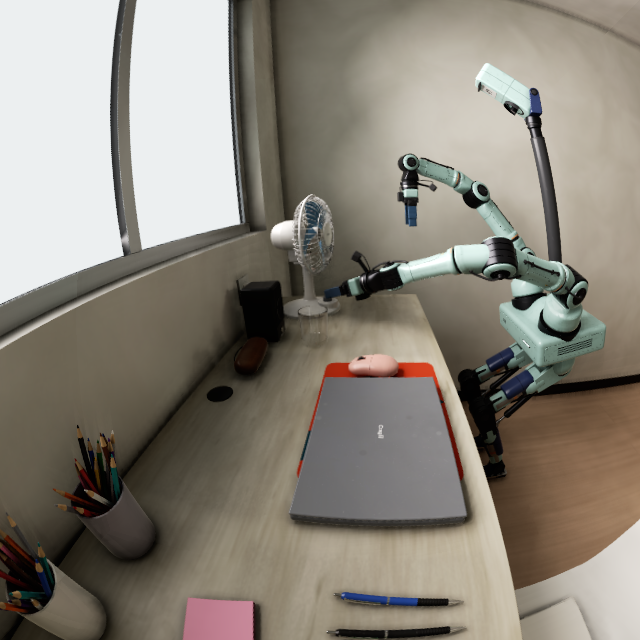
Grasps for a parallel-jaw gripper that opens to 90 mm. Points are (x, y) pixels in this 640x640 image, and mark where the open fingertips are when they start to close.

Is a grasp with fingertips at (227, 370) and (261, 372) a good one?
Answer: No

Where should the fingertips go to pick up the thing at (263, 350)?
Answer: [[232, 369], [268, 361]]

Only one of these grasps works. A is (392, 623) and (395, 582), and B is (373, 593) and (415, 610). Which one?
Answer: A

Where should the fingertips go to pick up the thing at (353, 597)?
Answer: [[397, 615], [400, 589]]

